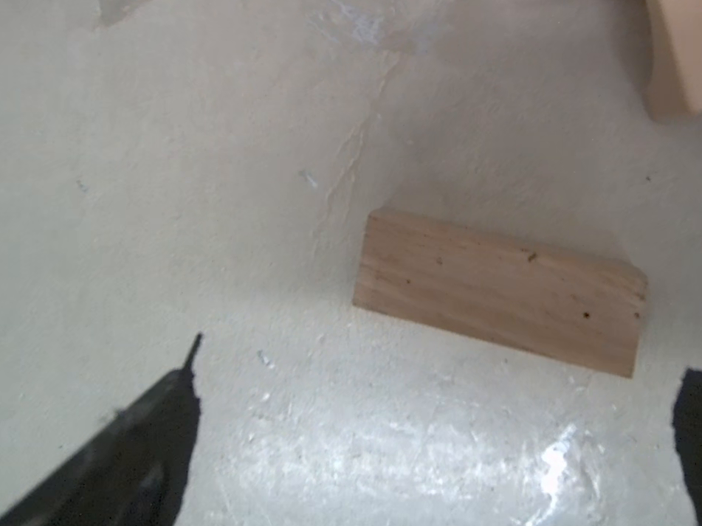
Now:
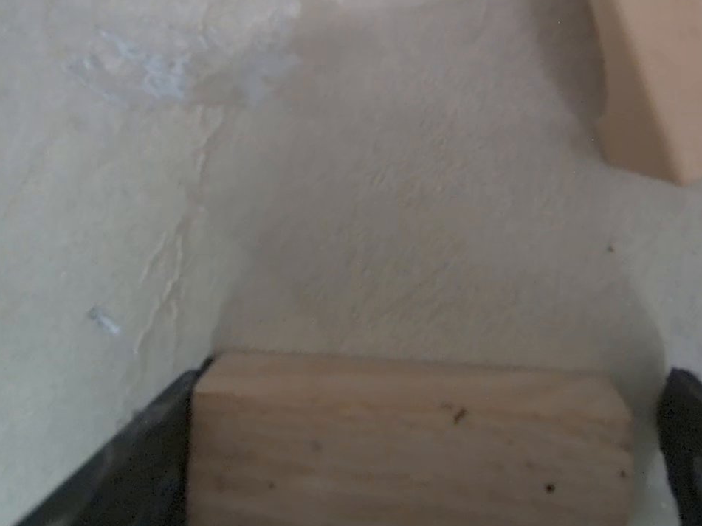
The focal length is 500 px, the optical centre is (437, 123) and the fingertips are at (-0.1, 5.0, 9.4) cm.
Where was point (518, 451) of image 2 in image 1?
[568, 286]
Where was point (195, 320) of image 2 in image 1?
[365, 187]
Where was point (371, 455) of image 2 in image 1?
[472, 273]
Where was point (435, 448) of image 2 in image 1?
[514, 275]
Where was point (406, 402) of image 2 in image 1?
[499, 243]
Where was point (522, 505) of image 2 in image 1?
[567, 323]
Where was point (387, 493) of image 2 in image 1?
[479, 299]
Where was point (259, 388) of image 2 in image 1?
[407, 222]
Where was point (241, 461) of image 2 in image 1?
[391, 263]
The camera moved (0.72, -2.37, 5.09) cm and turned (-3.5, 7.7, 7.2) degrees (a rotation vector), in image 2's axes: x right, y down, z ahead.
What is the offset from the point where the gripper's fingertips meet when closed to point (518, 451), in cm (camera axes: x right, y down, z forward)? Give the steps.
Same point in image 1: (568, 286)
Lens distortion: small
Corrected for the turn = (568, 286) rotated by (3.5, -7.7, -7.2) degrees = (513, 236)
Shift in y = 236 - 451 = -215 px
Pixels from centre = 236 - 123 = 113 px
Depth = (focal length * move down - pixels from centre * move ahead) / shift = (500 * (-2.37) - 113 * 5.09) / (-215) = (-1185 - 575.17) / (-215) = -1760.17 / (-215) = 8.2 cm
Right of the camera ≈ 1.3 cm
Down from the camera ≈ 5.0 cm
From the fingertips = (right, down, depth) - fingertips = (1.3, 5.0, 8.2) - (-0.1, 5.0, 9.4) = (1.4, 0.0, -1.2) cm
Would closing now pinch that exact spot? yes
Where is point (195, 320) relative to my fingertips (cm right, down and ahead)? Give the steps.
Same point in image 1: (365, 187)
Lens distortion: small
Corrected for the turn = (365, 187) rotated by (3.5, -7.7, -7.2) degrees = (302, 171)
Shift in y = 171 - 320 = -149 px
Pixels from centre = 171 - 123 = 48 px
Depth = (focal length * move down - pixels from centre * move ahead) / shift = (500 * (-2.37) - 48 * 5.09) / (-149) = (-1185 - 244.32) / (-149) = -1429.32 / (-149) = 9.6 cm
Right of the camera ≈ -4.6 cm
Down from the camera ≈ 3.5 cm
From the fingertips = (right, down, depth) - fingertips = (-4.6, 3.5, 9.6) - (-0.1, 5.0, 9.4) = (-4.5, -1.5, 0.2) cm
Would closing now pinch that exact spot? maybe
